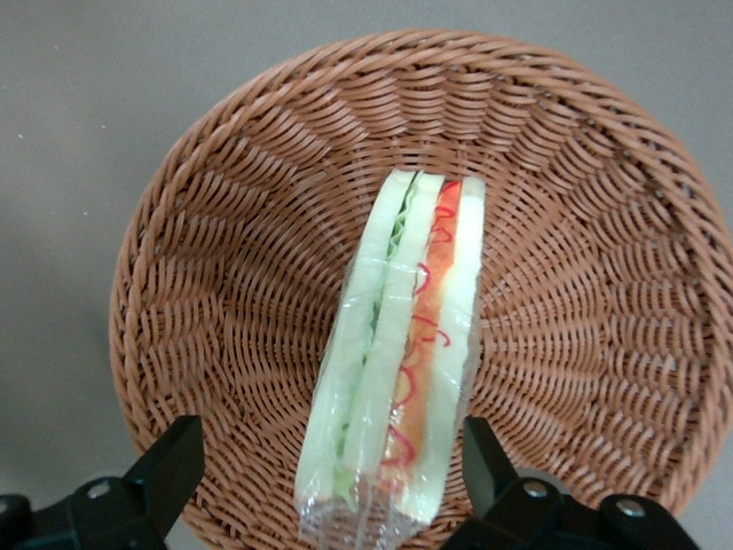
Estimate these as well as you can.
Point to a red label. not in the image
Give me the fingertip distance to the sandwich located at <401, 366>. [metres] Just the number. 0.033
